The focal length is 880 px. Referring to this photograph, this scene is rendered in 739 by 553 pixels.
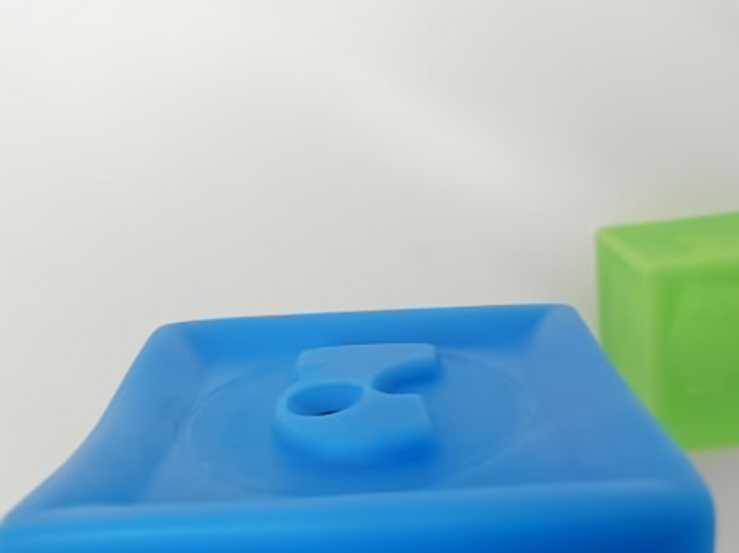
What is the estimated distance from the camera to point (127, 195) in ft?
0.883

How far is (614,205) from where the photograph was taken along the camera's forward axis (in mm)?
268

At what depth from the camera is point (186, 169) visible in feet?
0.877

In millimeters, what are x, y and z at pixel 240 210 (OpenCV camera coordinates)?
(-39, -20, 270)

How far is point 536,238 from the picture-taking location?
27.1 cm

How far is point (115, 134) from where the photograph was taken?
0.870ft

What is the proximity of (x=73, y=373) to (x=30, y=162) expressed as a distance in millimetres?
67

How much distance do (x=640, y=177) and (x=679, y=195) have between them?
0.013 m

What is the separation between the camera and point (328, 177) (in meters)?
0.268

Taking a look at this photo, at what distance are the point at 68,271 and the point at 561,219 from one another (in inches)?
5.99

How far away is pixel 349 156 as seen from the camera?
0.266m

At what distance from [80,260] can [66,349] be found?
0.029m

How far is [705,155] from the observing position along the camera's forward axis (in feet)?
0.868

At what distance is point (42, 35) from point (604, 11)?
0.160m

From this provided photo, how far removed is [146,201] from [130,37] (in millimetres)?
47

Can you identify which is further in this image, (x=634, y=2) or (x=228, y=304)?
(x=228, y=304)

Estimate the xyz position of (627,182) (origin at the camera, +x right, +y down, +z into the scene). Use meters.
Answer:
(0.078, -0.028, 0.267)

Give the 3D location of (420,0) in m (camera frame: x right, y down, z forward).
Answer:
(0.015, -0.078, 0.256)

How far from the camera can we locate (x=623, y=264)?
241 millimetres
